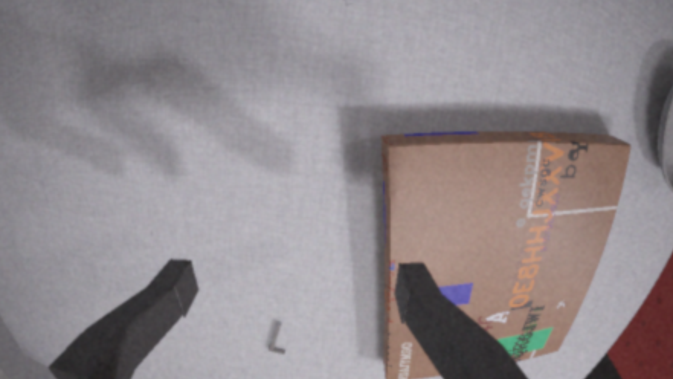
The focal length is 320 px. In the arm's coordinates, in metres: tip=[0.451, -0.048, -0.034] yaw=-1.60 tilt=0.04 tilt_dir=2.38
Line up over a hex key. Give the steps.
Hex key: at (273, 340)
Spot straight below the gripper: (304, 216)
Error right in the image ≈ -0.025 m
Error up in the image ≈ -0.098 m
Image right, in the arm's axes = (cos(yaw), sin(yaw)) = (cos(-1.60), sin(-1.60)) = (-0.029, -1.000)
Image up, in the arm's axes = (-sin(yaw), cos(yaw)) = (1.000, -0.029)
Move = error right · image right + error up · image up = -0.025 · (-0.029, -1.000) + (-0.098) · (1.000, -0.029) = (-0.097, 0.028) m
New position = tip + move = (0.451, -0.048) + (-0.097, 0.028) = (0.354, -0.020) m
Length of the move = √((-0.097)² + 0.028²) = 0.101 m
Lined up before the move (within 0.02 m)? 0.101 ≥ 0.02, so no
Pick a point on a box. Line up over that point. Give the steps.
Box: at (498, 231)
Spot straight below the gripper: (304, 216)
Error right in the image ≈ 0.100 m
Error up in the image ≈ 0.004 m
Image right, in the arm's axes = (cos(yaw), sin(yaw)) = (cos(-1.60), sin(-1.60)) = (-0.029, -1.000)
Image up, in the arm's axes = (-sin(yaw), cos(yaw)) = (1.000, -0.029)
Move = error right · image right + error up · image up = 0.100 · (-0.029, -1.000) + 0.004 · (1.000, -0.029) = (0.001, -0.100) m
New position = tip + move = (0.451, -0.048) + (0.001, -0.100) = (0.452, -0.148) m
Length of the move = √(0.001² + (-0.100)²) = 0.100 m
Lined up before the move (within 0.02 m)? 0.100 ≥ 0.02, so no
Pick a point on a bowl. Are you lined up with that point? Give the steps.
Bowl: at (672, 141)
Spot straight below the gripper: (304, 216)
Error right in the image ≈ 0.258 m
Error up in the image ≈ 0.069 m
Image right, in the arm's axes = (cos(yaw), sin(yaw)) = (cos(-1.60), sin(-1.60)) = (-0.029, -1.000)
Image up, in the arm's axes = (-sin(yaw), cos(yaw)) = (1.000, -0.029)
Move = error right · image right + error up · image up = 0.258 · (-0.029, -1.000) + 0.069 · (1.000, -0.029) = (0.062, -0.260) m
New position = tip + move = (0.451, -0.048) + (0.062, -0.260) = (0.513, -0.308) m
Length of the move = √(0.062² + (-0.260)²) = 0.267 m
Lined up (within 0.02 m)? 0.267 ≥ 0.02, so no
